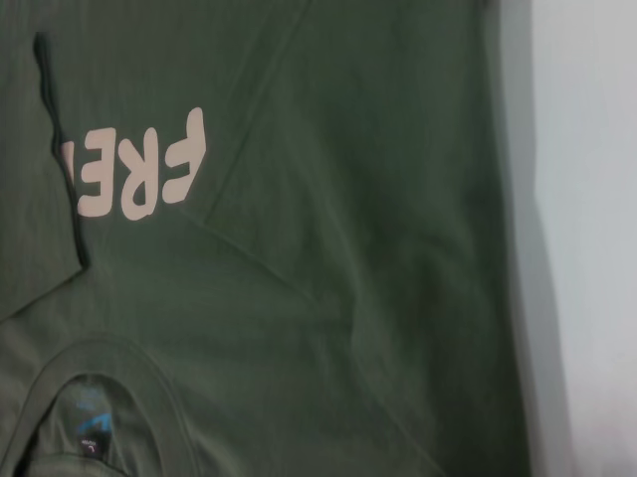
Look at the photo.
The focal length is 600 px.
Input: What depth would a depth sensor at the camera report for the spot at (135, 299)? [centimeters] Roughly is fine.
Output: 33 cm.
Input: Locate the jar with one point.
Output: No jar in view.
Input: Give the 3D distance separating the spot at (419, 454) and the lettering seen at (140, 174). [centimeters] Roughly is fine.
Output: 21 cm.
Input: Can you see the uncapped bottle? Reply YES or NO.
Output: NO.
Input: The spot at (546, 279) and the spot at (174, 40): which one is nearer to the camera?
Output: The spot at (546, 279).
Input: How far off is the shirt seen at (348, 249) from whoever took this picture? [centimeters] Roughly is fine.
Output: 25 cm.
